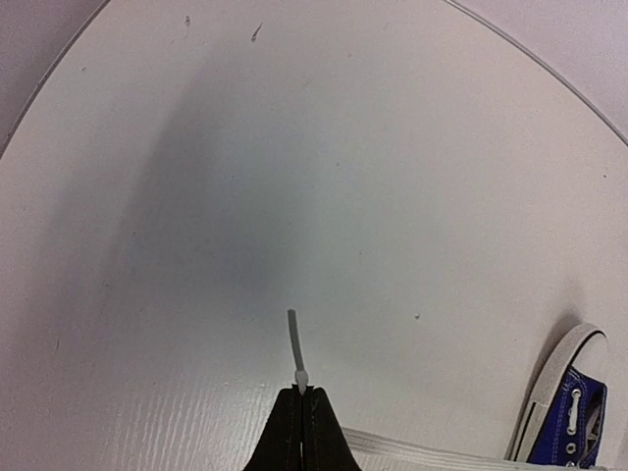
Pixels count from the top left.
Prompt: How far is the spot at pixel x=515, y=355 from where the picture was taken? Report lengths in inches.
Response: around 9.4 inches

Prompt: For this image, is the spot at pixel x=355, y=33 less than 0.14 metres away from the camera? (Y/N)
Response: N

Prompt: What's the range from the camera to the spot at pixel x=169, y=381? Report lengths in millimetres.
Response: around 181 millimetres

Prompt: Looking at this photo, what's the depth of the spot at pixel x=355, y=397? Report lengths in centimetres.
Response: around 20.3 centimetres

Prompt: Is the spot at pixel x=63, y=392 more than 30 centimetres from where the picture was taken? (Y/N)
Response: N

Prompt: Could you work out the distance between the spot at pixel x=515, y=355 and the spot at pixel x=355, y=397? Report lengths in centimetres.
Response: around 15.4 centimetres

